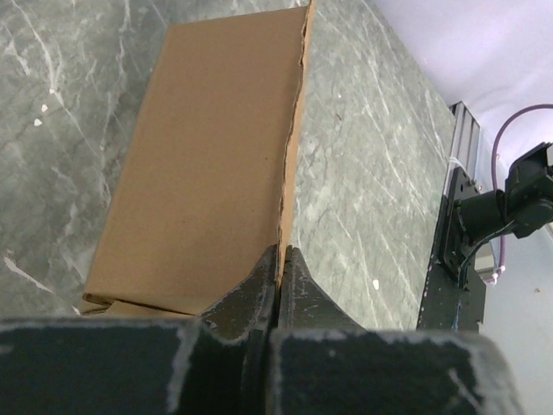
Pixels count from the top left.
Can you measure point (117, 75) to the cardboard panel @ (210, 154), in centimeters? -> approx. 13 centimeters
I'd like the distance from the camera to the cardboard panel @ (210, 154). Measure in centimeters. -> approx. 19 centimeters
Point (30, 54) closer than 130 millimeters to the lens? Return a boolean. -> false
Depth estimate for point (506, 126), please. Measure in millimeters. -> approx. 691 millimeters
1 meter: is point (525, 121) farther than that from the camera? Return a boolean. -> false
